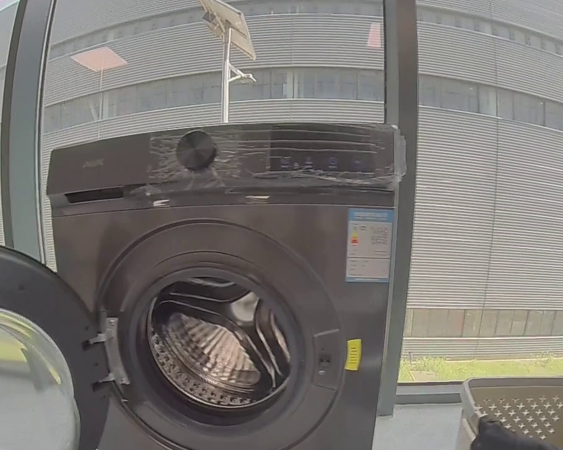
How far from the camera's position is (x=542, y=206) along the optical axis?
3.446 feet

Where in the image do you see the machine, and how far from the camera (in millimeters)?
(247, 330), 529 millimeters

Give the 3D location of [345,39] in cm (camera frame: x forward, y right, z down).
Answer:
(111.7, 21.7, -67.9)

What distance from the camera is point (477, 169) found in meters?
1.074

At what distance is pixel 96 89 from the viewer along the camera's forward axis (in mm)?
1219

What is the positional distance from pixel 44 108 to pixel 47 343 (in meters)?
1.294

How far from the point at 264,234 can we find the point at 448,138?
0.924m

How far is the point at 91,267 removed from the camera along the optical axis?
513 mm

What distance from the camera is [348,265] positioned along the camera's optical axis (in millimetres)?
470

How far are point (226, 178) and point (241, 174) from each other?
0.88 inches

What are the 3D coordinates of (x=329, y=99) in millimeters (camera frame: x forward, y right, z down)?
(1124, 161, -442)

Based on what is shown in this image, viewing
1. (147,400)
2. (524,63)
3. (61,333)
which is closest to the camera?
(61,333)

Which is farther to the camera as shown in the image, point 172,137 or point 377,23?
point 377,23

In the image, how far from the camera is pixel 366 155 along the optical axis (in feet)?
1.509

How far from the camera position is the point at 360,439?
1.554ft

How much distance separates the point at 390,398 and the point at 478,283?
1.821ft

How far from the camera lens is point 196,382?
22.22 inches

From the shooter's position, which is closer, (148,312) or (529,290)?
(148,312)
